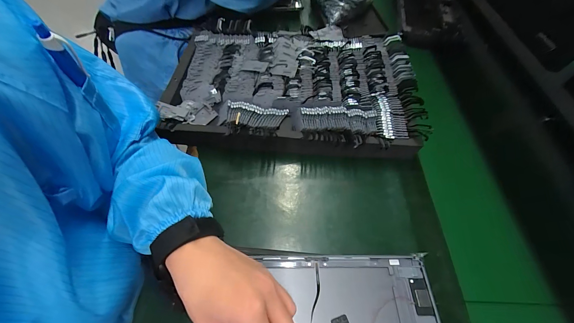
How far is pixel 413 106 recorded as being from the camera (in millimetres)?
416

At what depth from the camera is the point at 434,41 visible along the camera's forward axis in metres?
0.66

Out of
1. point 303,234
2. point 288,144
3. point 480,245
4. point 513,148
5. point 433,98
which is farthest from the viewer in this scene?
point 480,245

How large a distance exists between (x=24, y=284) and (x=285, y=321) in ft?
0.70

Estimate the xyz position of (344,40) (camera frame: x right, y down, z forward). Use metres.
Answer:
(0.122, -0.256, 0.518)

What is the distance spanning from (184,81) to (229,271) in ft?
1.17

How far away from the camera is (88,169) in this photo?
0.23m

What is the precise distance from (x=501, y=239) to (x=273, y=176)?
0.75 metres

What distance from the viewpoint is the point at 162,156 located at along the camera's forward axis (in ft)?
0.96

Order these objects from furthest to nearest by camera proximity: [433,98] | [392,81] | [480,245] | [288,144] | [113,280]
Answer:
1. [480,245]
2. [433,98]
3. [392,81]
4. [288,144]
5. [113,280]

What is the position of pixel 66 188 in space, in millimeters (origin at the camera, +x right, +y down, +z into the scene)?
(-199, 25, 222)

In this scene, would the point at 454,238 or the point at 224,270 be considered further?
the point at 454,238

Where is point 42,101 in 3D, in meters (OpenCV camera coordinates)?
(-0.176, -0.043, 0.177)

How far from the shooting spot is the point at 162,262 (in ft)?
0.73

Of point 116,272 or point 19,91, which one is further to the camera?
point 116,272

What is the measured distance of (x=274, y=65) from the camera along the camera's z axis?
1.509 feet

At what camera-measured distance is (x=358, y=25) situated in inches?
24.72

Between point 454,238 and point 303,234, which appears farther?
point 454,238

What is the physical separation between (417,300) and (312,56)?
1.398 feet

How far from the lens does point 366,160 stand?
0.41 metres

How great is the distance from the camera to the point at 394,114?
0.41m

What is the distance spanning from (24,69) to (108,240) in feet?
0.61

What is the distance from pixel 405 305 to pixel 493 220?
2.080 ft
